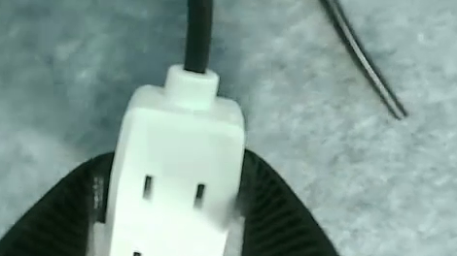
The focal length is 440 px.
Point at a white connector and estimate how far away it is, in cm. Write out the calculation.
Position in the image: (181, 144)
Opposite edges: (113, 169), (238, 189)
Span in pixels = √((238 - 113)² + (189 - 169)²) = 127 px
True span ≈ 2.9 cm
Distance from the camera = focal length · true span / span in pixels = 440 · 2.9 / 127 = 10.0 cm
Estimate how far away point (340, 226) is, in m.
0.134
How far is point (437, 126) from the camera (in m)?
0.115
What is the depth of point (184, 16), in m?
0.102
